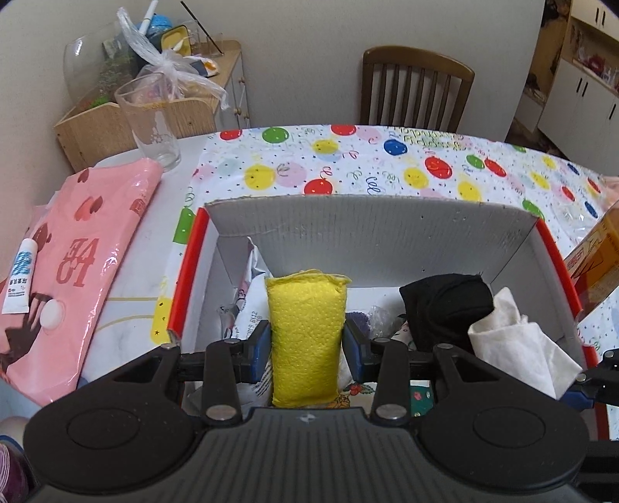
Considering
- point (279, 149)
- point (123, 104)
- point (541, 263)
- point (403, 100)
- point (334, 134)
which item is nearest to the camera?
point (541, 263)

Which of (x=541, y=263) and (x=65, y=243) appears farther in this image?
(x=65, y=243)

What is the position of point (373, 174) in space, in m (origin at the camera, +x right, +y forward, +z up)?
(0.089, 0.370, 0.111)

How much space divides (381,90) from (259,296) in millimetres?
1056

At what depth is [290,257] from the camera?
231 millimetres

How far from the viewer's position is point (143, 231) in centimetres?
31.2

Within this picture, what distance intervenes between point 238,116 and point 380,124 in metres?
0.61

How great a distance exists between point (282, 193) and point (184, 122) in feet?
0.81

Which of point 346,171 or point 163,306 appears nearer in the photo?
point 163,306

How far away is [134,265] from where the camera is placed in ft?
0.93

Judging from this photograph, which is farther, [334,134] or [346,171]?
[334,134]

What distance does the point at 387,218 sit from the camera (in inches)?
7.93

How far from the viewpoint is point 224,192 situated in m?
0.35

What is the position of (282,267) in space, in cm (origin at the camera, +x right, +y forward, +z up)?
(-2.0, 24.0, -0.8)

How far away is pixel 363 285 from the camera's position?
0.26 metres

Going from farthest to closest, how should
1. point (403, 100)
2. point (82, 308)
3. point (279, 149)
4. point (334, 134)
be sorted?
point (403, 100) → point (334, 134) → point (279, 149) → point (82, 308)

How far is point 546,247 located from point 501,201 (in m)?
0.21

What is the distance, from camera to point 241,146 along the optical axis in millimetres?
411

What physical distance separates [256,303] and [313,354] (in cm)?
5.8

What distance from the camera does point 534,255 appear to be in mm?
192

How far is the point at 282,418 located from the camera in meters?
0.06

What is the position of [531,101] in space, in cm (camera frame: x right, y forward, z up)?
(207.3, 177.3, 143.4)

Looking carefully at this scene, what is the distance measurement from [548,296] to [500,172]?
30.6 cm
